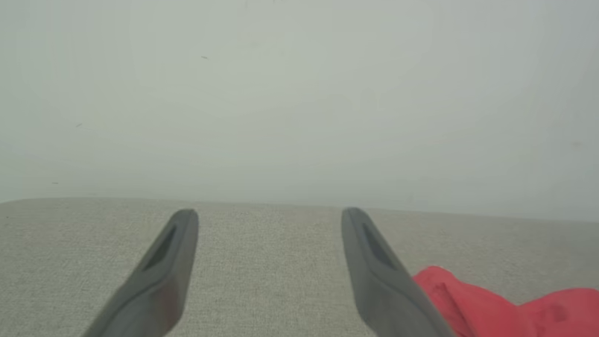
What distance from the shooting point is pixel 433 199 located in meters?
0.679

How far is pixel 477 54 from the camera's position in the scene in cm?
58.1

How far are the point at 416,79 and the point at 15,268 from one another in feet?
1.880

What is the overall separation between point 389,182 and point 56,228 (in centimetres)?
51.0

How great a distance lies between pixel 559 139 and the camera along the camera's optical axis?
651mm

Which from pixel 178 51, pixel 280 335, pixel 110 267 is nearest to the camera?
pixel 280 335

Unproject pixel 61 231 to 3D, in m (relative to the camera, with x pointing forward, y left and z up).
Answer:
(0.383, 0.264, -0.069)

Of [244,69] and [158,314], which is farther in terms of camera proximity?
[244,69]

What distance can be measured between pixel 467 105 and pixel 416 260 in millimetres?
339

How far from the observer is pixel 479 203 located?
0.692 metres

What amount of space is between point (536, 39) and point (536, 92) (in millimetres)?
83

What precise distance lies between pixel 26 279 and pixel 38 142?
1.205 ft

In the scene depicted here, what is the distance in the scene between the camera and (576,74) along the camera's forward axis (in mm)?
607

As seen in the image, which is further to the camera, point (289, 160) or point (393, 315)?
point (289, 160)

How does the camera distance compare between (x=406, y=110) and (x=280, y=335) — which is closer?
(x=280, y=335)

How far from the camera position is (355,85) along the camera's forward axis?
58.5 cm

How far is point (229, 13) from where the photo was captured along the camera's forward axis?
530 mm

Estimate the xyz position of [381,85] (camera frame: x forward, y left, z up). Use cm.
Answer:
(58.7, -12.6, 13.0)

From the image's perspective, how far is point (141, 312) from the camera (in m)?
0.067

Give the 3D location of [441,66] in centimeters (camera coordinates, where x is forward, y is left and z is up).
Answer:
(58.4, -21.8, 15.7)

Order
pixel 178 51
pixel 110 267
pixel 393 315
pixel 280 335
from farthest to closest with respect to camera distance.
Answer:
pixel 178 51
pixel 110 267
pixel 280 335
pixel 393 315

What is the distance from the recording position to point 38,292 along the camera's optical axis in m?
0.293

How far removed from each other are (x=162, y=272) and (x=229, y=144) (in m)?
0.545
